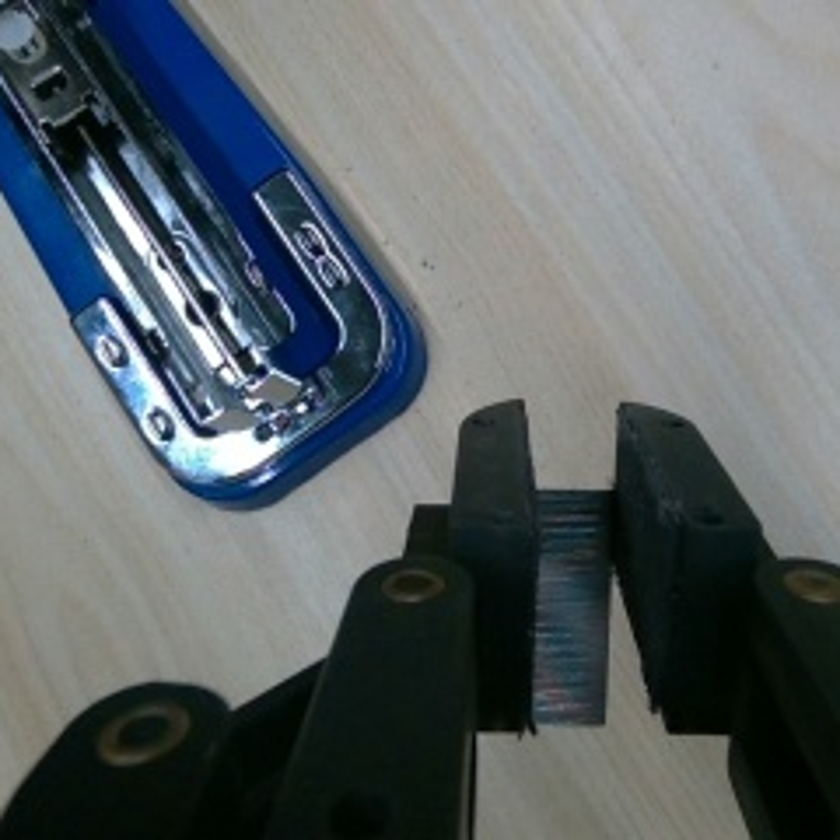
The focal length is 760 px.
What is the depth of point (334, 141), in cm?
16.5
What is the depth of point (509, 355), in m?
0.158
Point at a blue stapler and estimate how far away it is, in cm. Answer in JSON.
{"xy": [246, 334], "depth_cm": 14.8}
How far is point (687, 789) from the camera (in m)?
0.149
